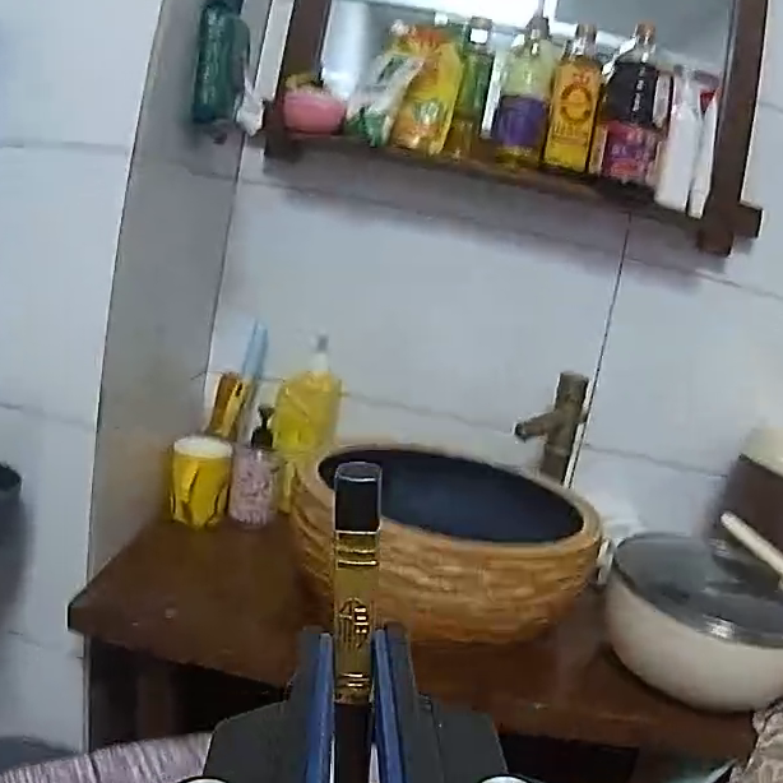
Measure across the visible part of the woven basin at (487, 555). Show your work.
True span ≈ 33.9 cm
Edge pixels: (293, 513), (589, 580)
Span in the image = sqrt((589 - 293)^2 + (580 - 513)^2) = 303 px
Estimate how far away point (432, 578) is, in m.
0.784
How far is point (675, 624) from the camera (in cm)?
75.8
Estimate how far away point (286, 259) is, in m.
1.148
